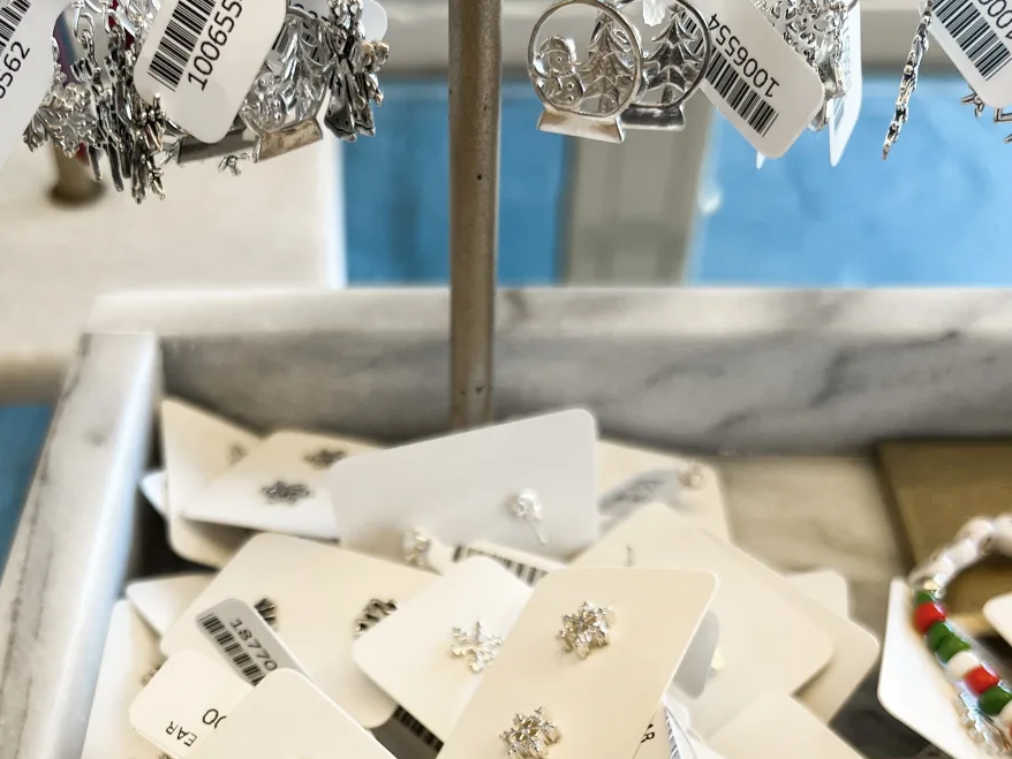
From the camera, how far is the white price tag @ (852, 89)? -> 25.5 cm
